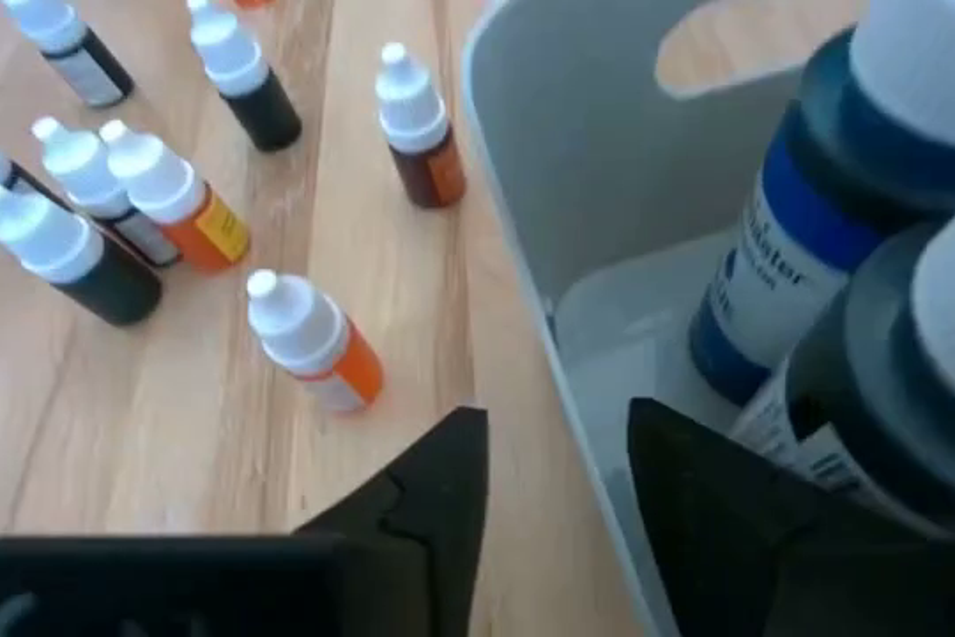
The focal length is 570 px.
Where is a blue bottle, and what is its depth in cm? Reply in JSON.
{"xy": [874, 168], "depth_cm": 6.8}
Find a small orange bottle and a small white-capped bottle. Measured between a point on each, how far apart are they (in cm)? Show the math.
Small orange bottle: pixel (174, 197), depth ≈ 14.9 cm
Small white-capped bottle: pixel (315, 344), depth ≈ 12.1 cm
Gap in the image plane ≈ 6.0 cm
Depth gap = 14.9 − 12.1 = 2.8 cm
Distance = √(gap in the image plane² + depth gap²) = √(6.0² + 2.8²) = 6.6 cm
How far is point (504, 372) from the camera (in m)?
0.147
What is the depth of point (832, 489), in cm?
6.9
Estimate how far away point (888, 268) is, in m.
0.061
